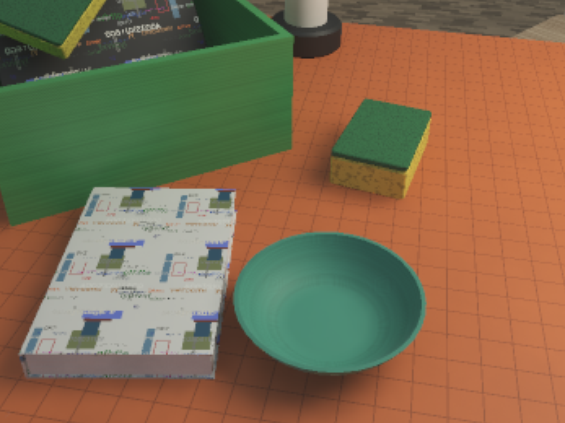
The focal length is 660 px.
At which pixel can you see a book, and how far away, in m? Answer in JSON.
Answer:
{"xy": [137, 288], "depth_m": 0.467}

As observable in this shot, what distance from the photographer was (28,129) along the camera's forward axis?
1.685ft

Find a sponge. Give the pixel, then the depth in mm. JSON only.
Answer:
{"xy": [380, 148], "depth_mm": 583}

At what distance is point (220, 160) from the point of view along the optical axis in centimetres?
61.6

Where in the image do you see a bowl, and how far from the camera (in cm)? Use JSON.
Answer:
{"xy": [329, 303], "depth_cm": 48.2}

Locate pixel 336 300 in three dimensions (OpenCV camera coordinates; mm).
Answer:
(39, 63, 484)

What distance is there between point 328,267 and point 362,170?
117mm

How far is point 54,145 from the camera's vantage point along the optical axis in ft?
1.743

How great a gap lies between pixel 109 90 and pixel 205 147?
10.8 centimetres

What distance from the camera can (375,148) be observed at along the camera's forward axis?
0.583 meters

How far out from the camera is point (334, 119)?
2.283ft

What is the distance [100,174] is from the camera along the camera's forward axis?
56.6 centimetres

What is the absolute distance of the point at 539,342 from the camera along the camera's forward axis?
0.458 metres

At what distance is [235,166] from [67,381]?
257mm

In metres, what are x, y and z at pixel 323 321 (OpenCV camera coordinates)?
(0.029, 0.076, 0.469)

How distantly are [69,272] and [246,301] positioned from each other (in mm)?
129

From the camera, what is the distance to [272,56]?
0.577 metres
